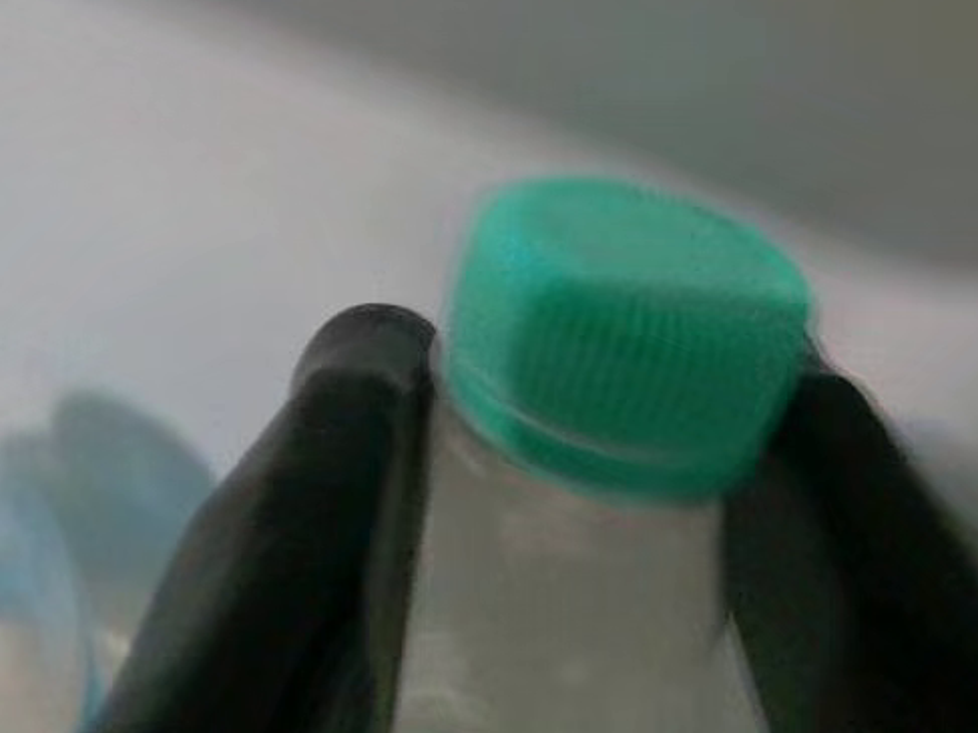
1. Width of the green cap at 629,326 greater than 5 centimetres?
No
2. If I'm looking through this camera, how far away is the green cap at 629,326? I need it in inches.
2.5 inches
